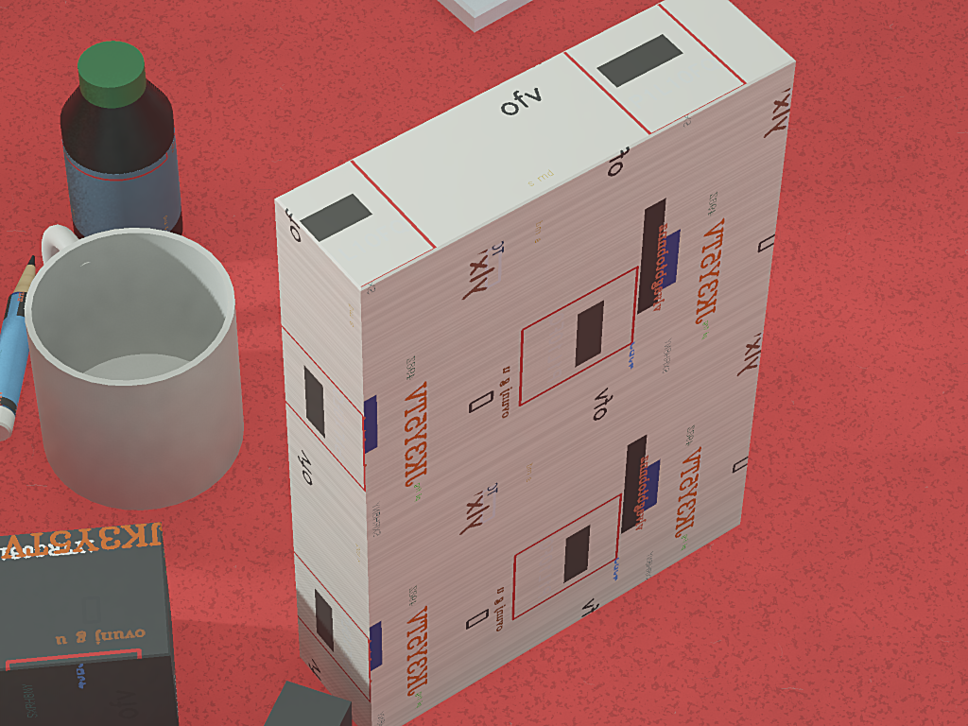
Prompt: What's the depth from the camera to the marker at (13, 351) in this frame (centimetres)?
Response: The marker at (13, 351) sits about 146 cm away.

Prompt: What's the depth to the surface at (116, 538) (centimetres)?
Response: I'd estimate 133 cm.

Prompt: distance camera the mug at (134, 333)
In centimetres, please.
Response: That's 146 cm.

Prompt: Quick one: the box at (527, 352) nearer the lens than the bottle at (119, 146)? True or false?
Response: true

